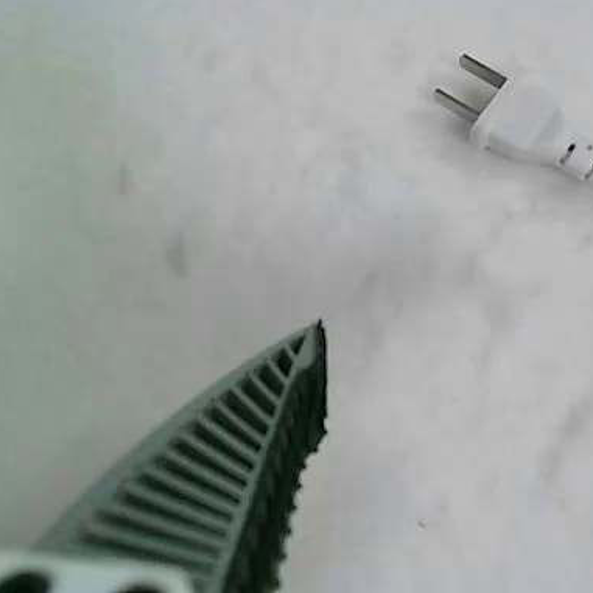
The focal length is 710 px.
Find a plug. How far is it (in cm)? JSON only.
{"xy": [519, 122], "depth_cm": 16.4}
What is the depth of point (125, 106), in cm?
17.7
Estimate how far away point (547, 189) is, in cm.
16.9
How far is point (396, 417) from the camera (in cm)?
15.9
